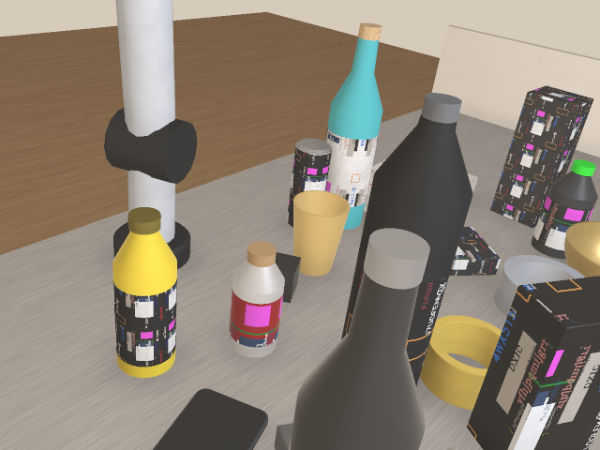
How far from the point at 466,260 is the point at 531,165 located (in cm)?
24.7

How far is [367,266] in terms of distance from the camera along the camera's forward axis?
0.968ft

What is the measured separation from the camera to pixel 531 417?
515 mm

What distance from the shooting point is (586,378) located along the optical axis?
0.512 m

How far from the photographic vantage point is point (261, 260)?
59.8cm

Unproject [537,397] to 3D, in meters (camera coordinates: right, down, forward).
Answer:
(0.198, 0.144, 0.502)

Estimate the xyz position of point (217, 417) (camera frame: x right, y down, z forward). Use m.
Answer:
(-0.079, 0.183, 0.556)

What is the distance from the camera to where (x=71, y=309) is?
26.63 inches

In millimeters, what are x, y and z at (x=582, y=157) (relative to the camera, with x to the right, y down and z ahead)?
(626, -149, 1335)

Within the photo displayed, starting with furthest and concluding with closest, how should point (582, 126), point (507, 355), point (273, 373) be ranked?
point (582, 126), point (273, 373), point (507, 355)

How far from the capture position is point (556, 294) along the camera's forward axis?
505 mm

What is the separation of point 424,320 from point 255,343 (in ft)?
0.611

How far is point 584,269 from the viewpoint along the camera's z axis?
0.795m

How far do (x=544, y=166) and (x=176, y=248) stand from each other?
0.598 meters

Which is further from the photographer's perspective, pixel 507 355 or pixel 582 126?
pixel 582 126

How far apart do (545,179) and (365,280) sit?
2.496ft

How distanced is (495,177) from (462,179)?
0.719 m

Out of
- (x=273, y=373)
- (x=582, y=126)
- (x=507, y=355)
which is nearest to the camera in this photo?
(x=507, y=355)

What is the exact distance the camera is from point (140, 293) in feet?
1.793

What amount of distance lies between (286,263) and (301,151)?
187mm

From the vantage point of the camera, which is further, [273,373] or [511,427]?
[273,373]

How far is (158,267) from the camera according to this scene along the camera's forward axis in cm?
54.5

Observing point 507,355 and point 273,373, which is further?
point 273,373
